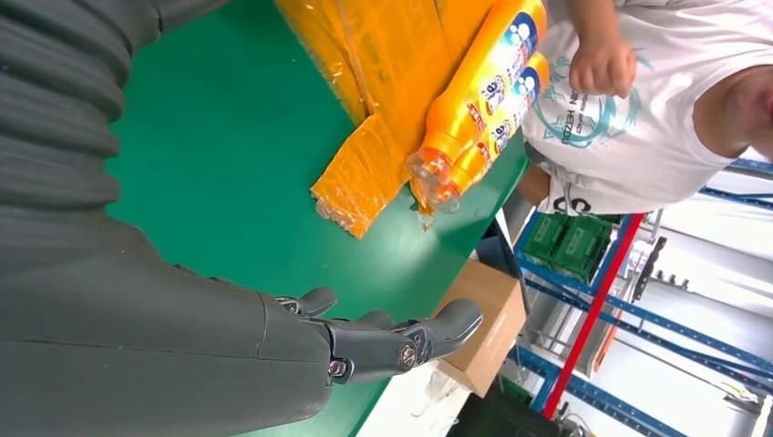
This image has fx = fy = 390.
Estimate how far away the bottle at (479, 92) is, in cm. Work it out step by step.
Actual span ~ 7.3 cm
Edge pixels: (454, 76), (500, 105)
Span in pixels = sqrt((500 - 454)**2 + (105 - 76)**2) = 54 px
Distance = focal length * actual span / span in pixels = 390 * 7.3 / 54 = 52.7 cm
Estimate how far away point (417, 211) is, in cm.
61.0
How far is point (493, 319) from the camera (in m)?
0.74
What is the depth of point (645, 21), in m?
0.65
